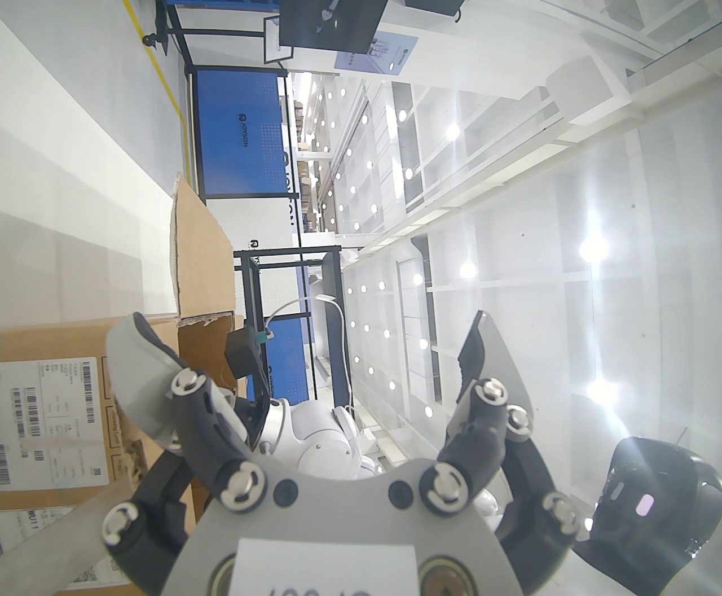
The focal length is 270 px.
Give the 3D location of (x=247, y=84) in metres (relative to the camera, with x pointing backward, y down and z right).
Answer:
(-3.053, -2.574, -1.150)

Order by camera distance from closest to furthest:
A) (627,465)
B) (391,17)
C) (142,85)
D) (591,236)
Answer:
1. (627,465)
2. (142,85)
3. (591,236)
4. (391,17)

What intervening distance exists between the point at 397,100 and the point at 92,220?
510.2 centimetres

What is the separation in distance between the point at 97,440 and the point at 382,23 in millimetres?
3830

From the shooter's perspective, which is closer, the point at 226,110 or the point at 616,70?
the point at 616,70

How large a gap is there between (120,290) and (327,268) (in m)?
0.825

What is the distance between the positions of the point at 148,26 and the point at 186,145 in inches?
42.48

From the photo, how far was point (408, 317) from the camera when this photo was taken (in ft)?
17.973

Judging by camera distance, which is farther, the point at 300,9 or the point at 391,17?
the point at 391,17

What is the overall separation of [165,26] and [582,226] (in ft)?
12.516

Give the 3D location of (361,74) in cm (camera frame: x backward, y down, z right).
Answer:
(-328.0, -288.9, 20.8)

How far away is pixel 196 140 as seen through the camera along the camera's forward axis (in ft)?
9.627

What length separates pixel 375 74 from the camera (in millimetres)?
3309

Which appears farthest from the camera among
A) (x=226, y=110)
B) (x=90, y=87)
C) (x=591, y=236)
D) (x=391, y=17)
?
(x=226, y=110)

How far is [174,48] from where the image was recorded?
2482mm

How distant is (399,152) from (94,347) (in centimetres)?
526.4

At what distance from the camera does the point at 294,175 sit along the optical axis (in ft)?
10.524

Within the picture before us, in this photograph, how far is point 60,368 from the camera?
189 mm

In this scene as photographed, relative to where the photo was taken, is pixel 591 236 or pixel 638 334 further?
pixel 591 236

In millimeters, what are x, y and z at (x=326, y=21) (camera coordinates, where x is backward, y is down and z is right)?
(-2100, -2344, -154)

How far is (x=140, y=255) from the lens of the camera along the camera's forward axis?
474 mm

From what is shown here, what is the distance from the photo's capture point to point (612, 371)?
2.016 metres

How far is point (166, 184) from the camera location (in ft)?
7.344
